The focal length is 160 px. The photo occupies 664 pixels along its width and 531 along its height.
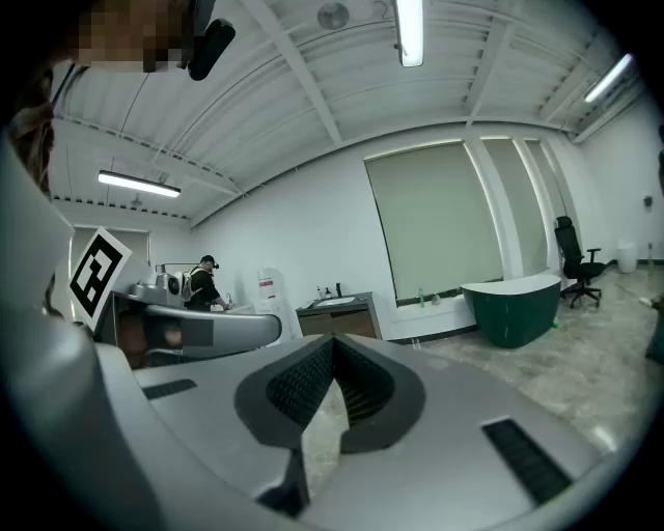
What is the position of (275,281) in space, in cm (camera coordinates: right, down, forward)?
(-88.3, 30.2, 227.5)

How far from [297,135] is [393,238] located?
191.4 cm

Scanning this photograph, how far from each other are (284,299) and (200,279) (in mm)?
1269

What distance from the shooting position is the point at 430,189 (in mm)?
1814

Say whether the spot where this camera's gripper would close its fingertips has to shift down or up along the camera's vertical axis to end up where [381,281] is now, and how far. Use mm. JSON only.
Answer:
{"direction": "down", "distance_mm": 192}

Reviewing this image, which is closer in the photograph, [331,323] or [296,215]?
[331,323]

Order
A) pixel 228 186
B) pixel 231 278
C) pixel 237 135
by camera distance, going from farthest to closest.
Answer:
pixel 231 278 > pixel 228 186 > pixel 237 135

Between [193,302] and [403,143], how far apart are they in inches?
145.09

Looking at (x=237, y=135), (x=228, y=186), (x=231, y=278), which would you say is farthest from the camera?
(x=231, y=278)

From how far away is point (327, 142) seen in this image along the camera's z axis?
189.3 cm

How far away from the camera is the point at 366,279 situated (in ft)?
6.316

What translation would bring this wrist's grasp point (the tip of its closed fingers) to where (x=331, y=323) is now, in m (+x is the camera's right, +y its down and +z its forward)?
(-0.018, 0.575, 1.431)

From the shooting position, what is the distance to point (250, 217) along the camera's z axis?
255.1 centimetres

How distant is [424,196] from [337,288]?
168.9cm

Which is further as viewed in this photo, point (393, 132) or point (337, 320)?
point (393, 132)

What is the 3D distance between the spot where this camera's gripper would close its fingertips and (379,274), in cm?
186.1

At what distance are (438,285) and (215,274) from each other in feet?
13.290

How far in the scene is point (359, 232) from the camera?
1957 mm

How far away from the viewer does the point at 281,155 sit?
206.7cm

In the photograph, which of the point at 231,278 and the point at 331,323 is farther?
the point at 231,278

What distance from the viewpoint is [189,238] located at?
10.107ft

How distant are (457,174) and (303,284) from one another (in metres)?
2.685

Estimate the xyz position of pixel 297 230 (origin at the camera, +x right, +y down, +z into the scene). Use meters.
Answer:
(-0.537, -0.453, 2.236)

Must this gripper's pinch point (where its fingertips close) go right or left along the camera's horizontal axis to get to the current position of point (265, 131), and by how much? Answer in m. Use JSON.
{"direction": "left", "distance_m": 0.872}

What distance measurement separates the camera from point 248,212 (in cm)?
257.4

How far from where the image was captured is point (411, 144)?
177.2cm

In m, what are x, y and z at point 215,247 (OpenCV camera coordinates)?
(-2.557, -0.308, 2.906)
